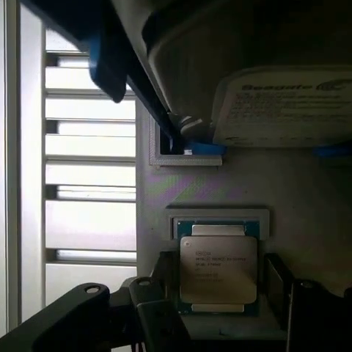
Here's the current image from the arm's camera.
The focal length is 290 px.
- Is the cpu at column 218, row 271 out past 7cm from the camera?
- yes
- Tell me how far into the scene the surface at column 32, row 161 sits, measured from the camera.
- The range from the camera to the surface at column 32, row 161 is 18.2cm.
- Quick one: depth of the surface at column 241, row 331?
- The camera sees the surface at column 241, row 331 at a depth of 16.7cm.
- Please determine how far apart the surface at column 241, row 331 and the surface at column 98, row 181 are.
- A straight line from the surface at column 241, row 331 to the surface at column 98, row 181 would be 12.5cm long.
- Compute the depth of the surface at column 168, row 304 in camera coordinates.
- Seen from the camera, the surface at column 168, row 304 lies at a depth of 8.6cm.
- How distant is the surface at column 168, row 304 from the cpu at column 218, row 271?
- The real-world distance between the cpu at column 218, row 271 and the surface at column 168, row 304 is approximately 7.4cm.
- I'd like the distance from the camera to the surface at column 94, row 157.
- The surface at column 94, row 157 sits 17.9cm from the camera.
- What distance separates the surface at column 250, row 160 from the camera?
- Along the camera's viewing axis, the surface at column 250, row 160 is 16.4cm out.
